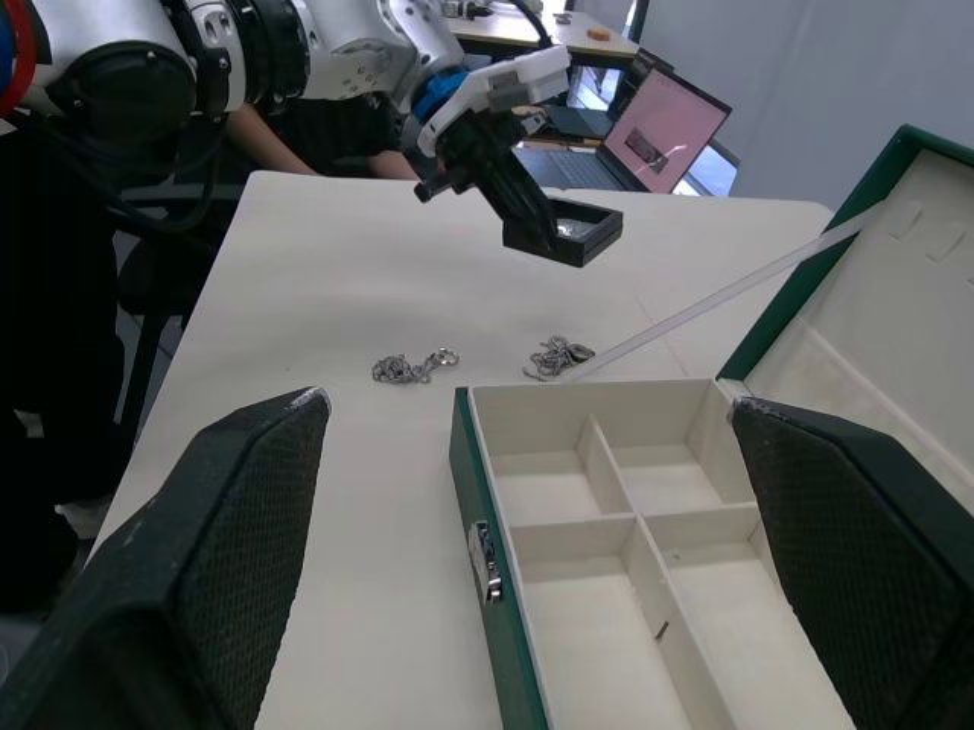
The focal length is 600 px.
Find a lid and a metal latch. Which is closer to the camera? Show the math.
Lid: pixel (863, 341), depth ≈ 30.7 cm
Metal latch: pixel (478, 539), depth ≈ 26.0 cm
Depths: 26.0 < 30.7
Closer: metal latch
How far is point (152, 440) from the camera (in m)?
0.351
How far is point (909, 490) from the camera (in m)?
0.067
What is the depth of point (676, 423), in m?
0.379
